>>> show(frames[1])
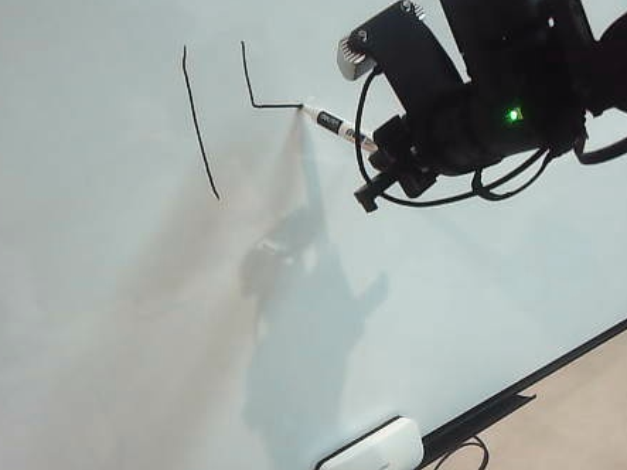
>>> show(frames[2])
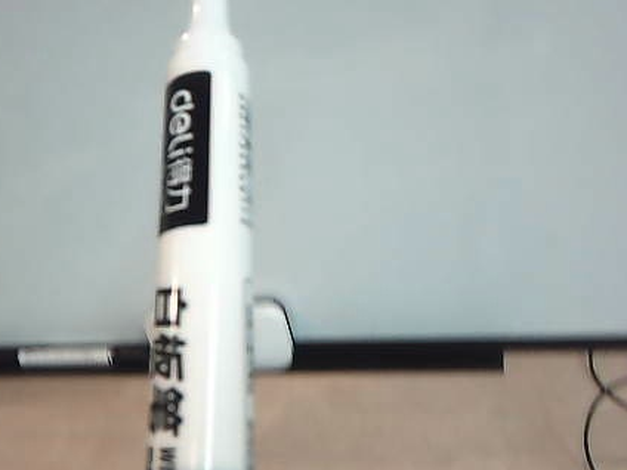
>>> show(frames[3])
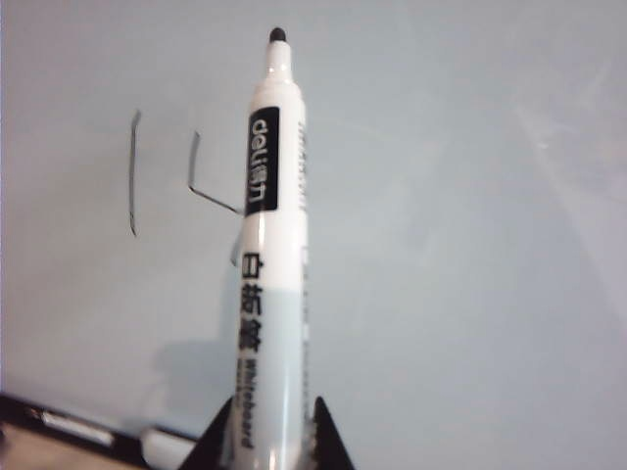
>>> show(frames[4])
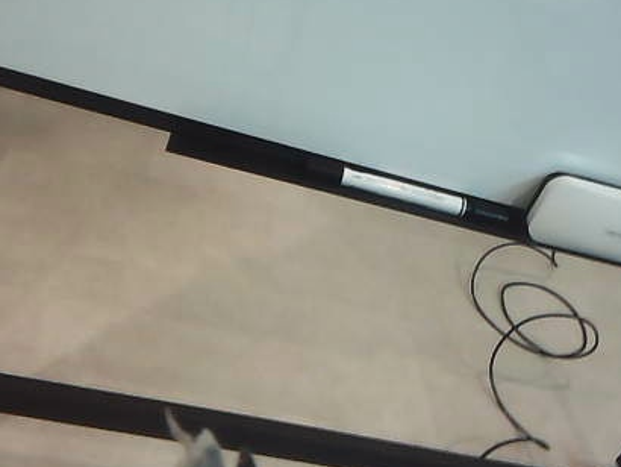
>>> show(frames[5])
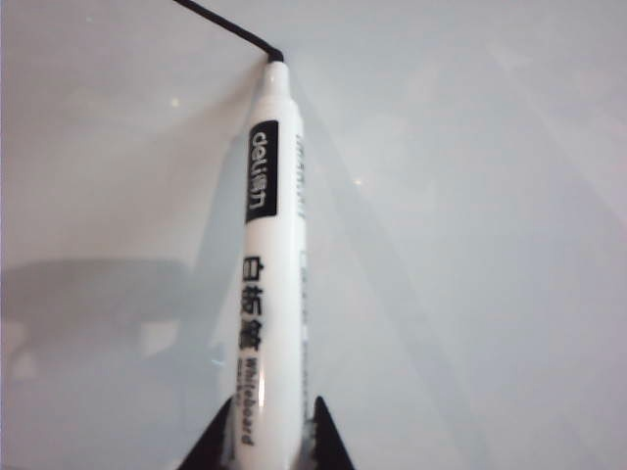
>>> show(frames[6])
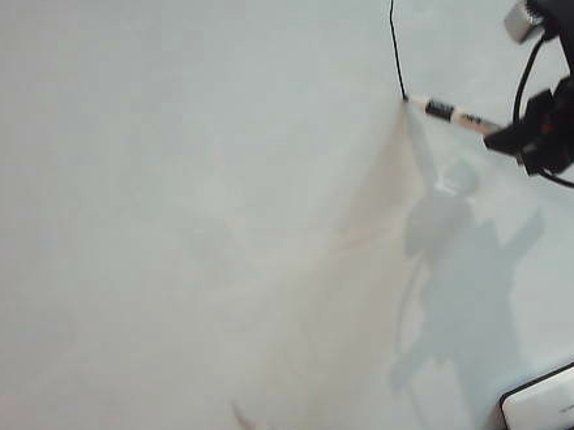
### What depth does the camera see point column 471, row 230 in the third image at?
Close to 358 millimeters.

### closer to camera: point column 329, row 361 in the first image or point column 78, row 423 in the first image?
Point column 78, row 423 in the first image is nearer.

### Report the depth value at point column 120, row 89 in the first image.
About 536 millimeters.

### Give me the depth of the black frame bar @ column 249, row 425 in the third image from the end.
745 millimeters.

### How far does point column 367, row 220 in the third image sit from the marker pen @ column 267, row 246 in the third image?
Around 277 millimeters.

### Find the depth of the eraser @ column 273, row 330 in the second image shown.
The camera is 553 millimeters from the eraser @ column 273, row 330 in the second image shown.

